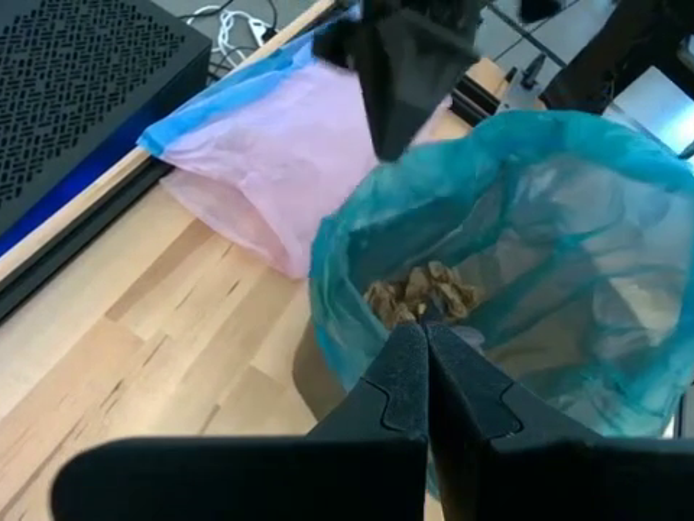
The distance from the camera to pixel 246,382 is 45.0 cm.
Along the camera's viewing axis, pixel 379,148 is 27.6 cm out.
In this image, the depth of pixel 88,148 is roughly 70.6 cm.
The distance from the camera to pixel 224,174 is 49.5 cm.
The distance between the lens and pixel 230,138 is 51.0 cm.
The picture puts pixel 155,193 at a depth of 49.8 cm.
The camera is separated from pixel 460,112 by 72.5 cm.
